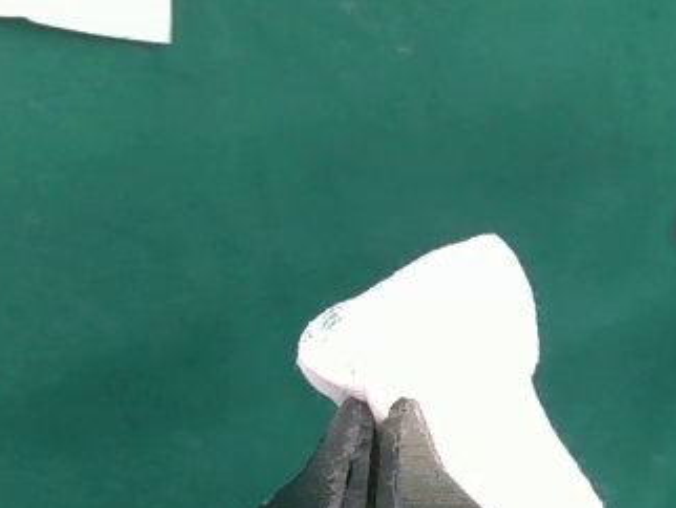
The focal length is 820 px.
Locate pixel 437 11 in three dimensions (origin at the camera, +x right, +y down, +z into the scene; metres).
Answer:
(0.037, -0.090, 0.305)

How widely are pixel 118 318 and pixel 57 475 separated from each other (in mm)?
47

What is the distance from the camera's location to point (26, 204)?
9.35 inches

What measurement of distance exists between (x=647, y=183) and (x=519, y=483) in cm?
23.5

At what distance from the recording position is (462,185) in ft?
0.998

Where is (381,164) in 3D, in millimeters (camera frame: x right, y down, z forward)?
(16, -31, 289)

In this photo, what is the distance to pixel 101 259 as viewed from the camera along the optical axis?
0.805 feet

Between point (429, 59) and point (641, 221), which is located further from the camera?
point (641, 221)

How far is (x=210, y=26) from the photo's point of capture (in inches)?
10.42

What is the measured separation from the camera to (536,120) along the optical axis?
1.058ft

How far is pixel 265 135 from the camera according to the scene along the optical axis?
0.270 metres

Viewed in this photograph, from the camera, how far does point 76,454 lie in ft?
0.781

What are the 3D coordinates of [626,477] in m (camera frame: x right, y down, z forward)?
(0.120, 0.093, 0.328)

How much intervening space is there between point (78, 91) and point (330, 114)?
0.080m

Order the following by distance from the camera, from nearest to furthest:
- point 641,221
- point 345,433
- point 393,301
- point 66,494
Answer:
point 345,433 → point 393,301 → point 66,494 → point 641,221

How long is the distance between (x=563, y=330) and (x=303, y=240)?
0.384 feet

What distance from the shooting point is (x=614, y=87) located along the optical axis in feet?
1.125

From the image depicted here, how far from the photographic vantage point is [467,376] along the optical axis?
0.478ft

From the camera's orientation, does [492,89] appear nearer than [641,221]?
Yes

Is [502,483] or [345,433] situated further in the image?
[502,483]

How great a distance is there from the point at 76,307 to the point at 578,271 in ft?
0.629

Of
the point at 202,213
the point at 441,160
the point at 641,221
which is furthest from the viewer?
the point at 641,221

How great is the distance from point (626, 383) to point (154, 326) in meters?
0.196
